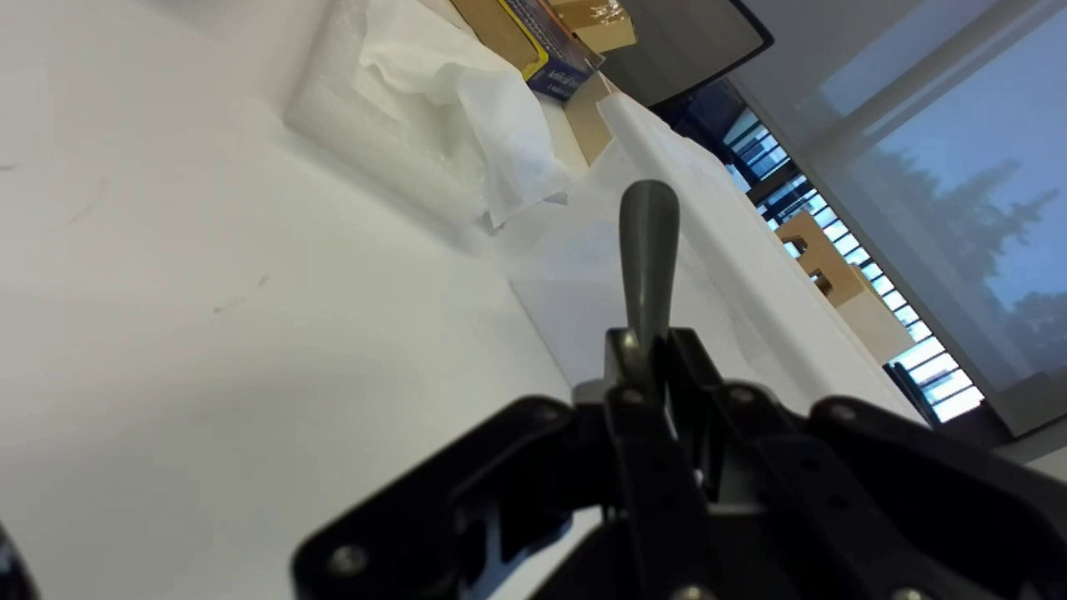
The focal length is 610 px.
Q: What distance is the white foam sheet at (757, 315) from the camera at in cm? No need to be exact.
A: 28
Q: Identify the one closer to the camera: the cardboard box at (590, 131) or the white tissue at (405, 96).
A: white tissue
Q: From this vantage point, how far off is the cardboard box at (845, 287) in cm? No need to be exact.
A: 66
